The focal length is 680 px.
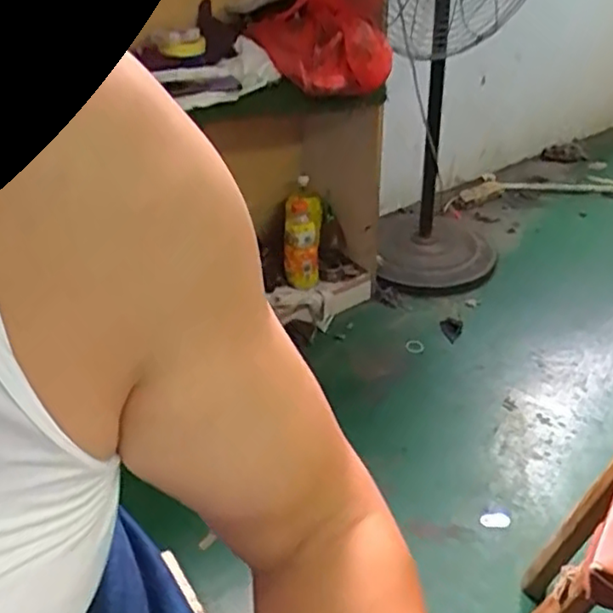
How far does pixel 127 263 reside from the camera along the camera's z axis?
239mm

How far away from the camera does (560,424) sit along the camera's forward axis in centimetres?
143.8

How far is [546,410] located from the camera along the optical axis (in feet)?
4.836

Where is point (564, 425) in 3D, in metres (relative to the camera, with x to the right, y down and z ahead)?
(0.543, 0.250, 1.437)

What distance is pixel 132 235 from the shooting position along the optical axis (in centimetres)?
23.5

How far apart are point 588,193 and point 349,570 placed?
250.1 cm

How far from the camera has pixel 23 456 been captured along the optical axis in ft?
0.754

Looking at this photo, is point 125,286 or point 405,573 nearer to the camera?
point 125,286

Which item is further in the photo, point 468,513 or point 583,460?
point 583,460

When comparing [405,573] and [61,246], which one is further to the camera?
[405,573]

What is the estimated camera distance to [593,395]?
153.2 cm

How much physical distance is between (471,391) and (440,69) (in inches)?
32.74

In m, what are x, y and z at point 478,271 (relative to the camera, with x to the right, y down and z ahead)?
(0.467, -0.095, 1.845)

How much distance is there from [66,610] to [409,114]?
1764 millimetres

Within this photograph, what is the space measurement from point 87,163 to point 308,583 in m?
0.232

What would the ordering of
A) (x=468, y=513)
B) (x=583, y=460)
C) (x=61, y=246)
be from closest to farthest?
(x=61, y=246) < (x=468, y=513) < (x=583, y=460)

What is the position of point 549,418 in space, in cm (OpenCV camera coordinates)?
(51.4, 23.7, 144.2)

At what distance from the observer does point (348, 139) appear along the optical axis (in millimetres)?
1648

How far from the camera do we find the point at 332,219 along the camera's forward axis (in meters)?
1.877

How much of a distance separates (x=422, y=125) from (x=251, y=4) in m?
0.596

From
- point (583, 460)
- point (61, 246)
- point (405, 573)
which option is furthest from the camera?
point (583, 460)

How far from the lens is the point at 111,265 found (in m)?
0.237

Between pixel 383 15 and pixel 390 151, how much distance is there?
61.9 cm
